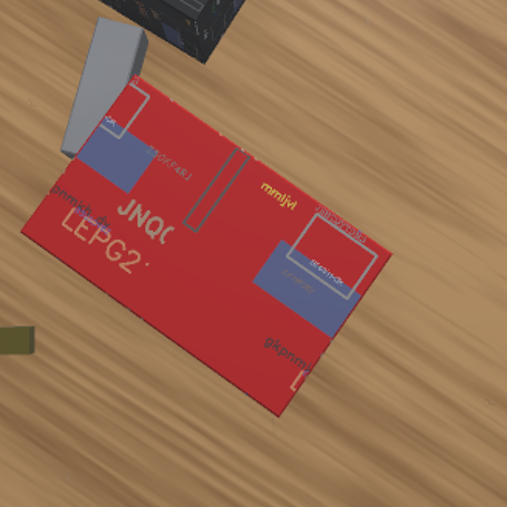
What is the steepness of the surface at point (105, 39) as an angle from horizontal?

Around 0°.

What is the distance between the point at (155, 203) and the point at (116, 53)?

Around 102 mm.

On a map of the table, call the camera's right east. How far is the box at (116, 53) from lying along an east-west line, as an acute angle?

Around 75°.

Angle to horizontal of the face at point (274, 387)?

Around 0°.

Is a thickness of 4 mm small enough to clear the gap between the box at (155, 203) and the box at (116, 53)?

Yep.

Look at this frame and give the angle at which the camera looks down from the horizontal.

Around 87°.

